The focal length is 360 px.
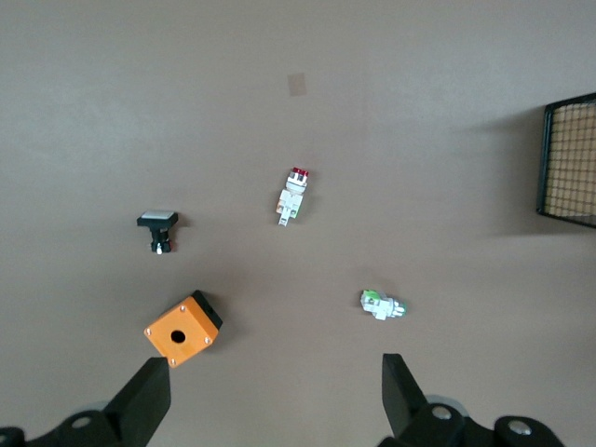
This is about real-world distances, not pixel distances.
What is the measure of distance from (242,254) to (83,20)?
0.396 meters

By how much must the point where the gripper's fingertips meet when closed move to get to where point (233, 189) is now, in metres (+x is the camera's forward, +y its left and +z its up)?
(0.373, 0.090, 0.119)

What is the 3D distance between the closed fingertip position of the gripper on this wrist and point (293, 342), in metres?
0.436

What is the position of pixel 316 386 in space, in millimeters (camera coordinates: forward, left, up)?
(596, -25, -263)

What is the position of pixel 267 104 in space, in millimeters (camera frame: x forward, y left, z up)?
(512, 47, 174)

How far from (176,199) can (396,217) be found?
1.084ft

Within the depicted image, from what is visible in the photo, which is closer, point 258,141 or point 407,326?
point 258,141

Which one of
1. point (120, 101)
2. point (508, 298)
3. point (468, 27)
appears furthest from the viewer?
point (508, 298)

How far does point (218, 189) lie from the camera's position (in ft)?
1.765

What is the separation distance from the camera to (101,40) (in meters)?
0.502

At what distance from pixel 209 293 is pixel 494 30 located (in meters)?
0.558

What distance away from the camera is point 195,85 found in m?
0.509

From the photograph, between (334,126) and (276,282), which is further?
(276,282)

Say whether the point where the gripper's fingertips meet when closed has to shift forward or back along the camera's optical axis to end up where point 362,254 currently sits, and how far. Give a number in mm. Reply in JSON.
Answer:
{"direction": "forward", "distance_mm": 386}

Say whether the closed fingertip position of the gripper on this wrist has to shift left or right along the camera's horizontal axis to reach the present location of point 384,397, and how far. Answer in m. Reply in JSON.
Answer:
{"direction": "right", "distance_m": 0.044}

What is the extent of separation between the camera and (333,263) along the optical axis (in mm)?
554

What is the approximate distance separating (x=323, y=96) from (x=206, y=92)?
0.547ft

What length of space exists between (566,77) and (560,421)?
21.25 inches

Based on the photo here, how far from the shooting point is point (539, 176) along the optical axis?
51.7 centimetres

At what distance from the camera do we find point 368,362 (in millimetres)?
585

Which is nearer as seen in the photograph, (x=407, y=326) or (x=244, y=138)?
(x=244, y=138)

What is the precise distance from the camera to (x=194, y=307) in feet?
1.722

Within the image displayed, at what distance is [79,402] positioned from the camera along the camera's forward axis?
0.618m

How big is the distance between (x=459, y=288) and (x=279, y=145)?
349mm

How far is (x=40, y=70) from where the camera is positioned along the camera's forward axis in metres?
0.512

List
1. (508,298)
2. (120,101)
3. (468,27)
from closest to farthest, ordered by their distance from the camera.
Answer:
1. (468,27)
2. (120,101)
3. (508,298)

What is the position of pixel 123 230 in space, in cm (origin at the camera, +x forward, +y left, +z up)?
(55.5, 27.4, -0.5)
